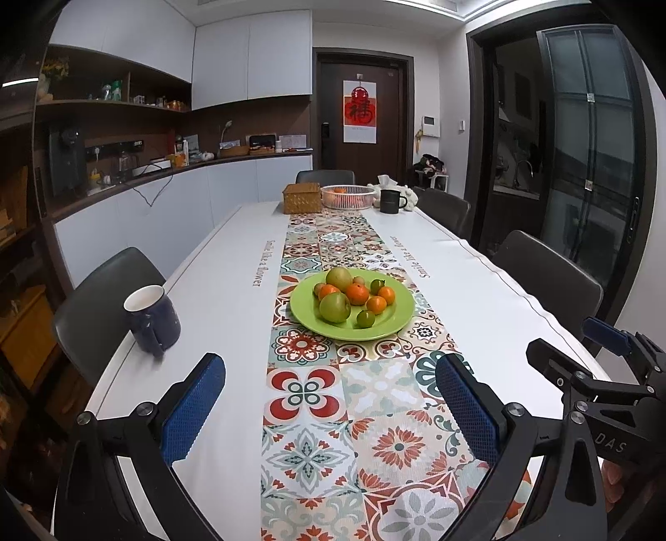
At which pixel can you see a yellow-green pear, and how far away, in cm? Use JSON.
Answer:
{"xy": [339, 278], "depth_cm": 46.9}

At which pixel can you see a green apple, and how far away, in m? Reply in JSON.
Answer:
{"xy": [335, 306], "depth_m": 0.389}

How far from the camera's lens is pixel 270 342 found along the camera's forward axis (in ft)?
1.246

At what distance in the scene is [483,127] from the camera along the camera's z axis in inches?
58.17

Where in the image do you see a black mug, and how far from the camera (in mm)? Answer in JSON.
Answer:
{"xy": [391, 201], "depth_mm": 1012}

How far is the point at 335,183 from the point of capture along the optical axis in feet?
4.760

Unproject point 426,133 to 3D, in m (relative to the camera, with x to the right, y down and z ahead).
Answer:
(0.928, -1.446, 2.048)

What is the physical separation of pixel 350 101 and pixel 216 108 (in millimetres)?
1253

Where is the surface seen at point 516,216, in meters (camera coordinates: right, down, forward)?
(1.784, -0.634, 1.919)

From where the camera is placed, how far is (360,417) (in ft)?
0.875

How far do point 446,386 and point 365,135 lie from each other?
102.58 inches

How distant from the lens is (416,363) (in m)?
0.337

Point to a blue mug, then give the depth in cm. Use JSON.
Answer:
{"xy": [151, 318], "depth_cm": 31.3}

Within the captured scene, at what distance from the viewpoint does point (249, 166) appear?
185.2cm

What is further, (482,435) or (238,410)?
(238,410)

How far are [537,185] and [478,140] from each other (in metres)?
1.522

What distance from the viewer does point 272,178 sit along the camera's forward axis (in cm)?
192.7

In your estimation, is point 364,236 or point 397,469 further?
point 364,236

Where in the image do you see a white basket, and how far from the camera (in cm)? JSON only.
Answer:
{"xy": [347, 195], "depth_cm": 103.2}

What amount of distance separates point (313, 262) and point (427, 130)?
2.231m

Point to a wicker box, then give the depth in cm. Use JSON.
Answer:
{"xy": [302, 198], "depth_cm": 100.1}

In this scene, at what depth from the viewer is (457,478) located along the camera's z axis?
0.183 meters

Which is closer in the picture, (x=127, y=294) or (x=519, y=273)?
(x=127, y=294)
